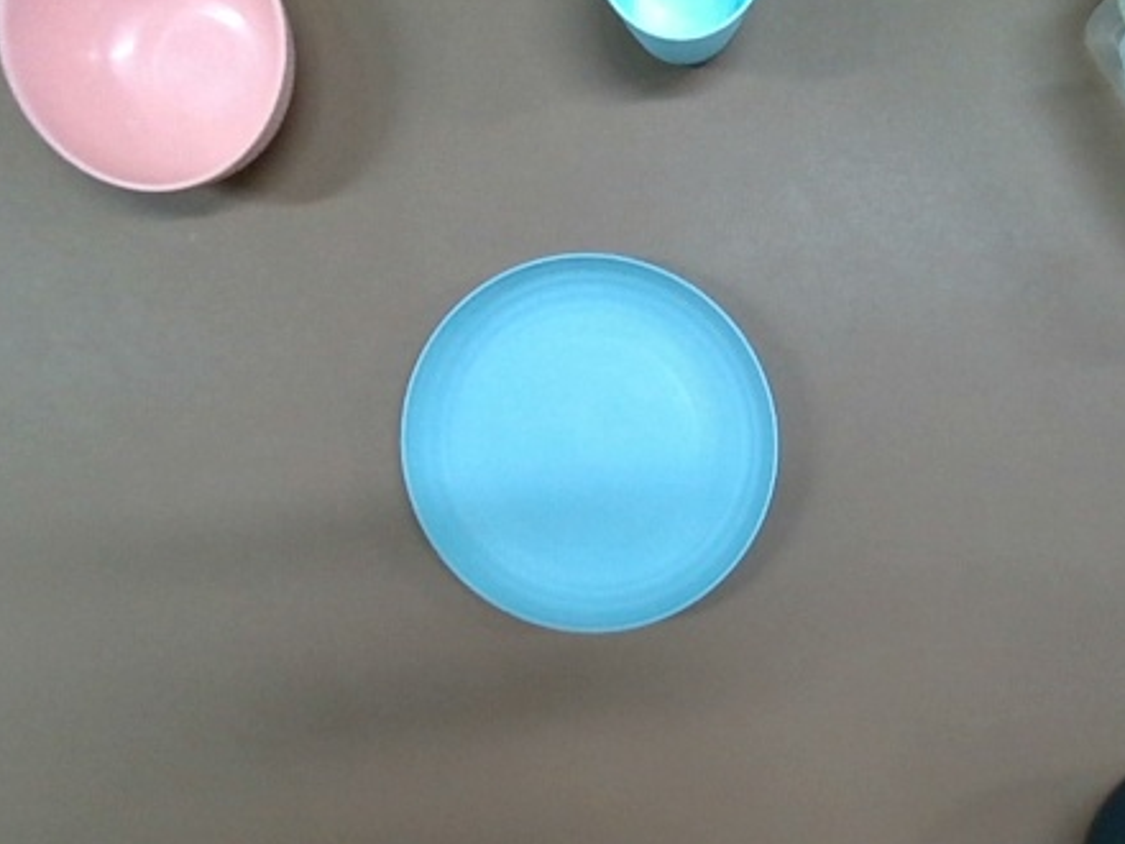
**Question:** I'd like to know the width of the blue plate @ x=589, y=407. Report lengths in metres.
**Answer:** 0.200 m

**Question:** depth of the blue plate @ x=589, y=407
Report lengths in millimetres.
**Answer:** 534 mm

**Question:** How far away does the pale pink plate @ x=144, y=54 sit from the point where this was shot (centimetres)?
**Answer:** 49.3 cm

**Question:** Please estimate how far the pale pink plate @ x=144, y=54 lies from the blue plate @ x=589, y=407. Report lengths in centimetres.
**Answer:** 28.3 cm

